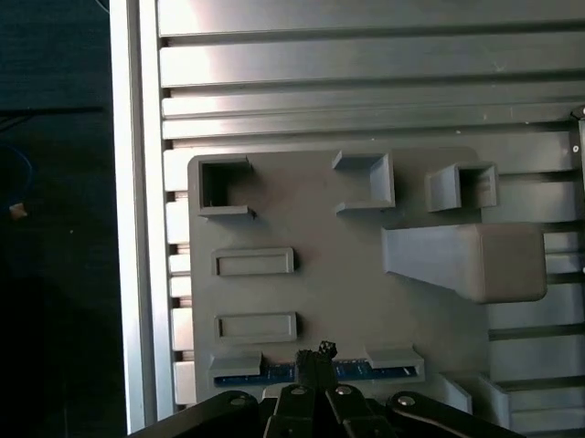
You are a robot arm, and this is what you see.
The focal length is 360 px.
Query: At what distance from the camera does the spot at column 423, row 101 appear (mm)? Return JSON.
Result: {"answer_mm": 277}
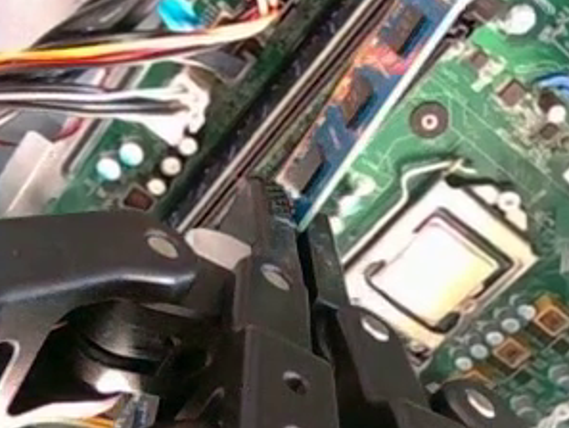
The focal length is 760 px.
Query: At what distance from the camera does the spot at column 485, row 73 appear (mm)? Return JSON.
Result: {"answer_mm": 243}
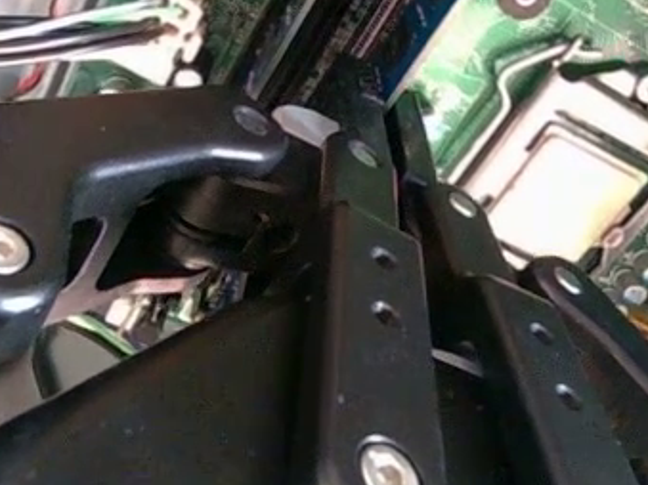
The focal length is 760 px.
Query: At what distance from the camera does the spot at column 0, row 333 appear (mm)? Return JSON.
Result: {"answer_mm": 72}
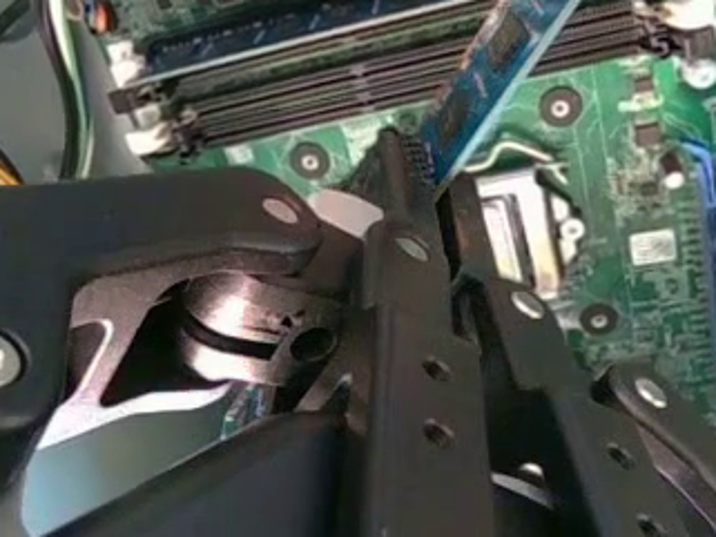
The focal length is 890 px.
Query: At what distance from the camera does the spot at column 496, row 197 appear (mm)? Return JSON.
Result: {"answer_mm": 264}
